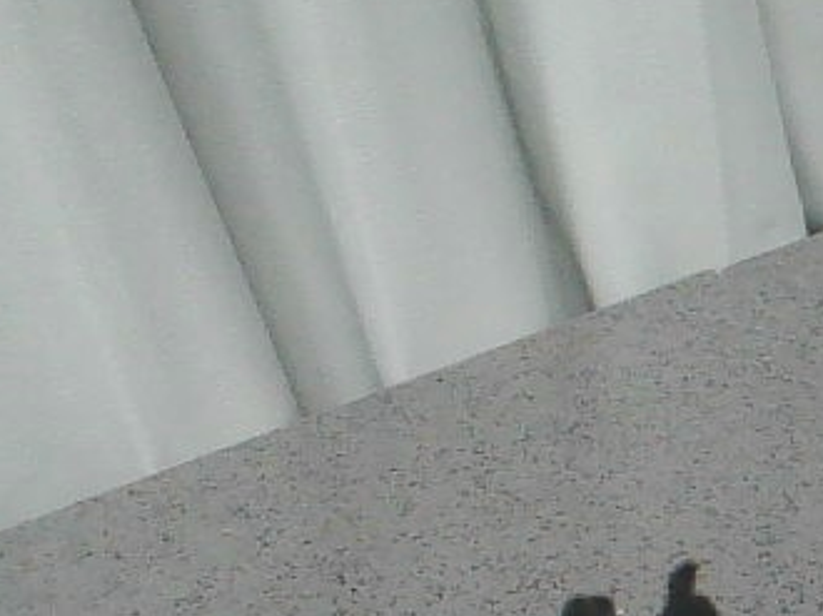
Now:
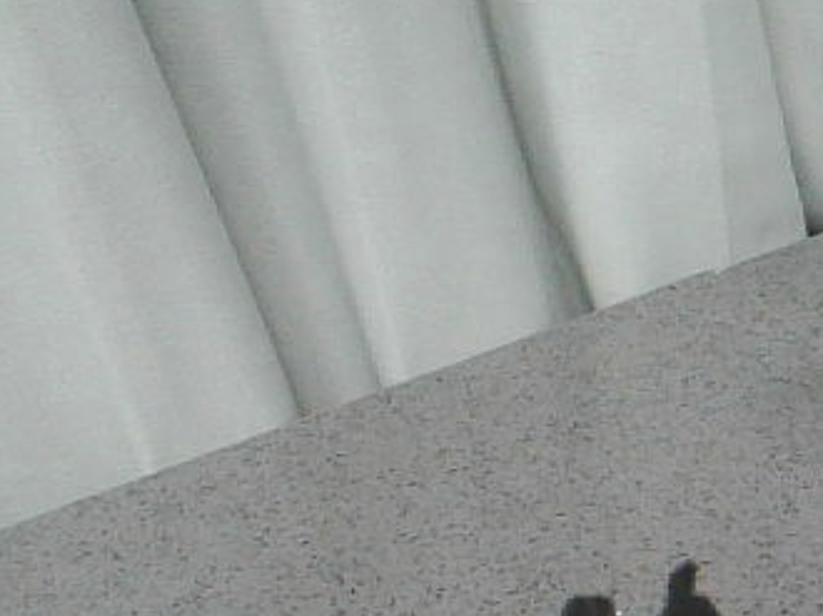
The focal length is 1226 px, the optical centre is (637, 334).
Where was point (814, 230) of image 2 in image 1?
[813, 229]
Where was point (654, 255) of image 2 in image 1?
[654, 255]
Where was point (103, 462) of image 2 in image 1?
[104, 463]
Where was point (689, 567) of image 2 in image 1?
[689, 566]
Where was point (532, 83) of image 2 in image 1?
[531, 83]
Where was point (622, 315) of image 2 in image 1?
[622, 314]
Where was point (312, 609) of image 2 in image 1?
[314, 609]
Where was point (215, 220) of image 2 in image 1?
[216, 221]
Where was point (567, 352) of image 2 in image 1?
[567, 352]
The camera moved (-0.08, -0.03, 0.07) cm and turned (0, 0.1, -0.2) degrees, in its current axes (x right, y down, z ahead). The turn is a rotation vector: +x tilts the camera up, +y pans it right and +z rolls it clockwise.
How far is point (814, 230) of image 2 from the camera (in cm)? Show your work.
Same point in image 1: (813, 229)
Lens distortion: small
Without the rotation = (813, 229) rotated by (0, -0.1, 0.2) degrees = (811, 230)
Parallax in x = 811 - 814 = -3 px, too small to triangulate
Depth by eye: about 71.2 cm
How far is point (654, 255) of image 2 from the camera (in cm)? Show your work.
Same point in image 1: (654, 255)
Lens distortion: small
Without the rotation = (654, 255) rotated by (0, -0.1, 0.2) degrees = (652, 255)
Parallax in x = 652 - 654 = -2 px, too small to triangulate
Depth by eye: about 62.5 cm
